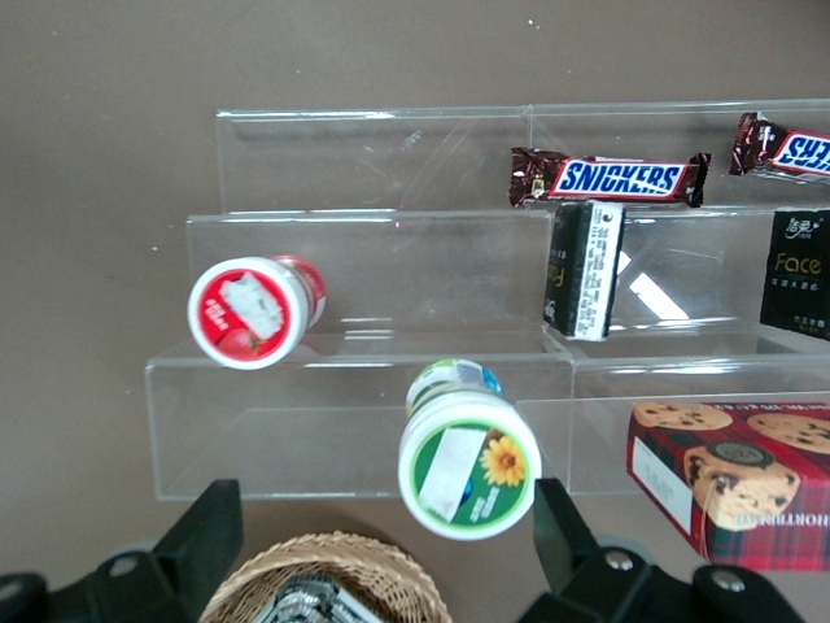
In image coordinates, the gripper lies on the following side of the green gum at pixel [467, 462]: left.
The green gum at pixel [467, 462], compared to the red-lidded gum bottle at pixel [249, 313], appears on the right side in the image.
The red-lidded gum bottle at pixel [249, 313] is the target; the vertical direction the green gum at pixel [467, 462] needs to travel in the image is up.
